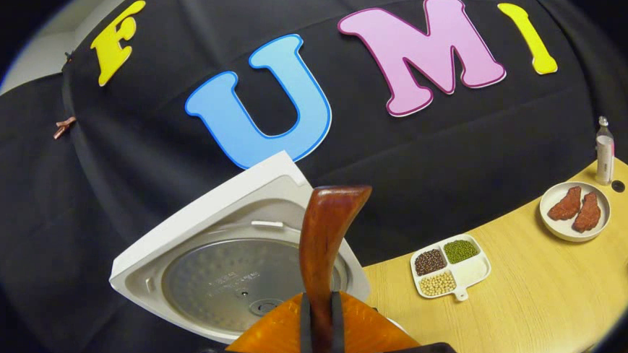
depth from camera for the spot at pixel (152,216)
Answer:
About 50.1 centimeters
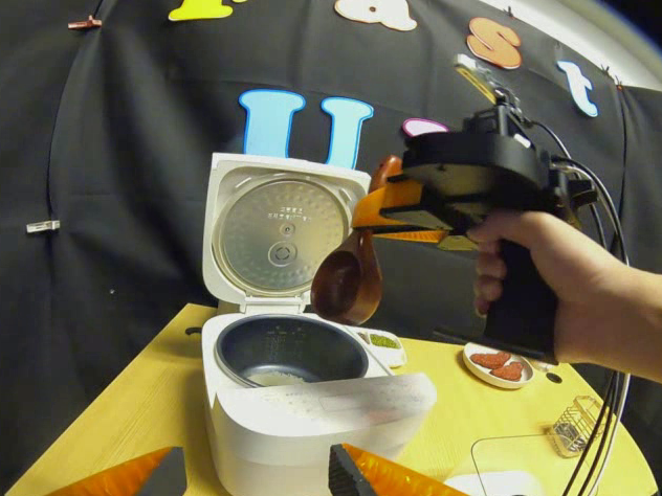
depth from camera for the spot at pixel (428,122)
Answer:
About 82.0 centimeters
